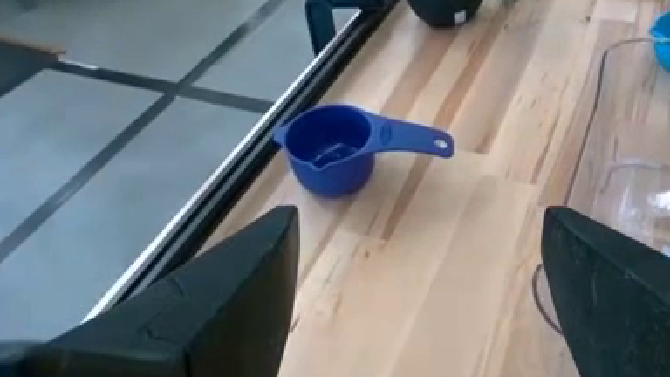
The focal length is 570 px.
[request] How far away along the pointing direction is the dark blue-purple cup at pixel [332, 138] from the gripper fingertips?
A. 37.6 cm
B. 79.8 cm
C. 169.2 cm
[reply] A. 37.6 cm
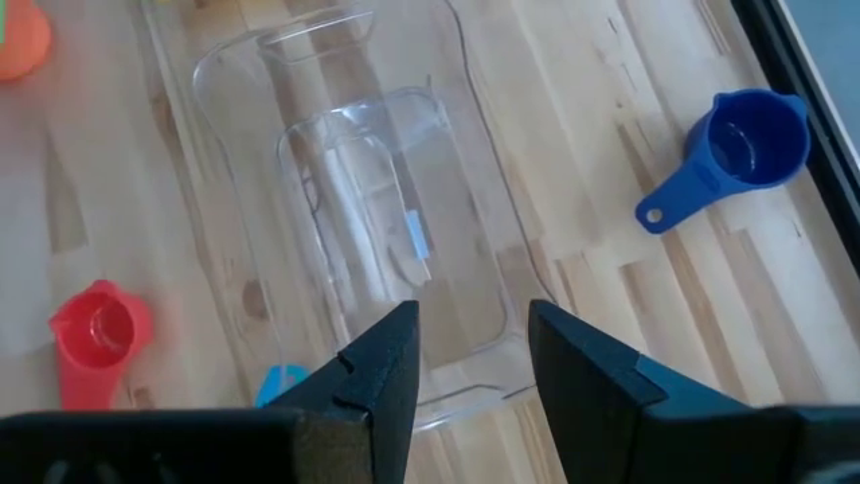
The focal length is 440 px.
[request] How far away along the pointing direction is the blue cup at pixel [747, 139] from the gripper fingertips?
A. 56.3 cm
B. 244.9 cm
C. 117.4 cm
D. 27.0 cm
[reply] D. 27.0 cm
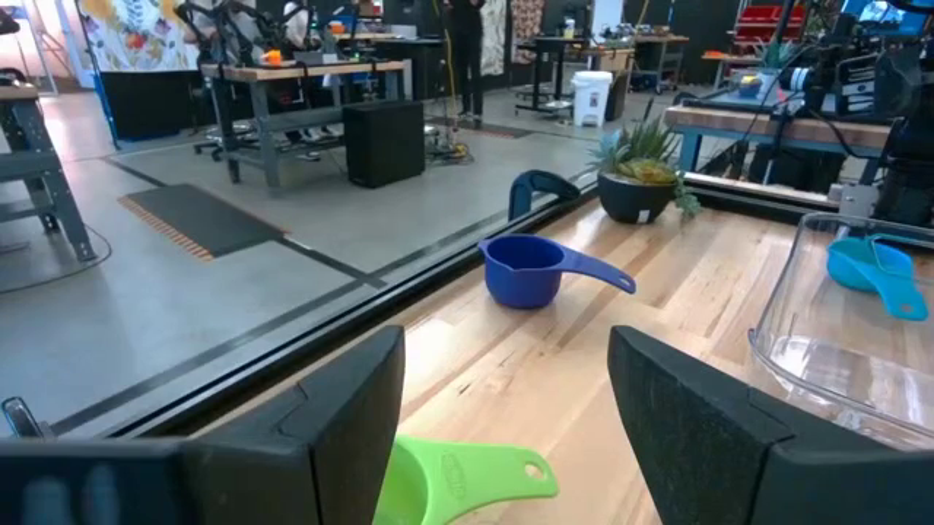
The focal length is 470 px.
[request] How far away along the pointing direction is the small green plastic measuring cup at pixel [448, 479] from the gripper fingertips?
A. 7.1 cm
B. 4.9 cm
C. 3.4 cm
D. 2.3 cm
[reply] A. 7.1 cm
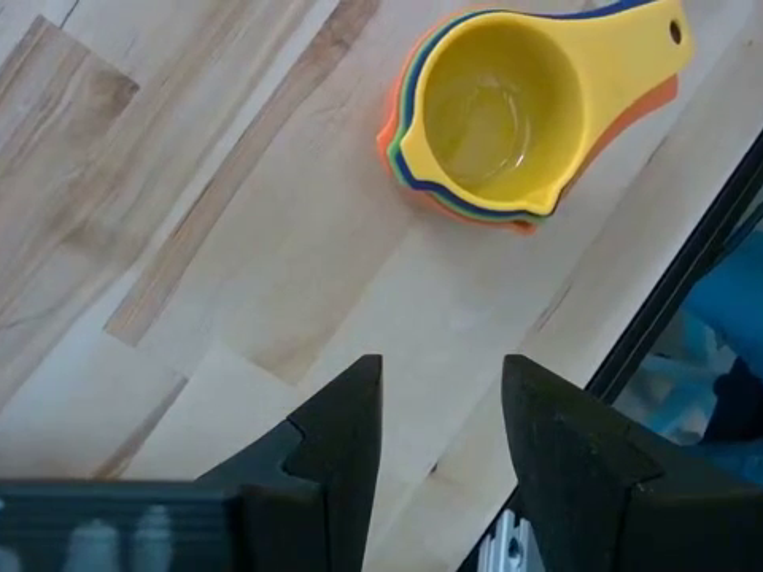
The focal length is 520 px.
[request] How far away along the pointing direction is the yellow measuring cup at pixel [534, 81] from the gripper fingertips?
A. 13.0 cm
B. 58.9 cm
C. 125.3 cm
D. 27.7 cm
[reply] A. 13.0 cm
